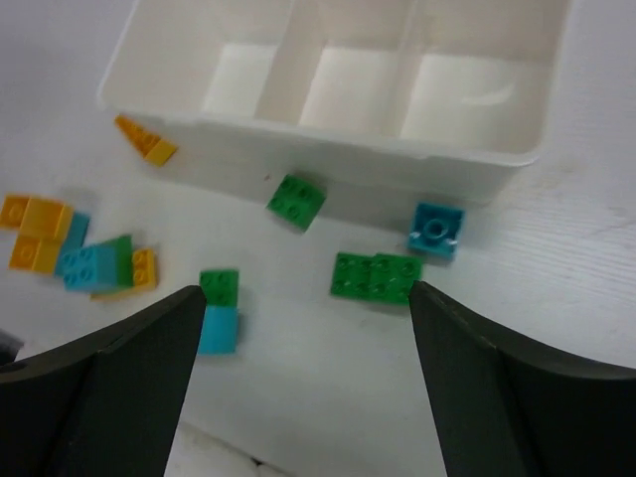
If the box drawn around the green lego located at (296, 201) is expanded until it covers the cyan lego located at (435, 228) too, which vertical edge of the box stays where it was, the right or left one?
Left.

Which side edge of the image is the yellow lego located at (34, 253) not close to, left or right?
Right.

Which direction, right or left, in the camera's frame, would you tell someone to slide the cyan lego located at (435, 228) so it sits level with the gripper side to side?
Left.

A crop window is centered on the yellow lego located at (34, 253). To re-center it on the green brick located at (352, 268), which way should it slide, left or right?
Right.

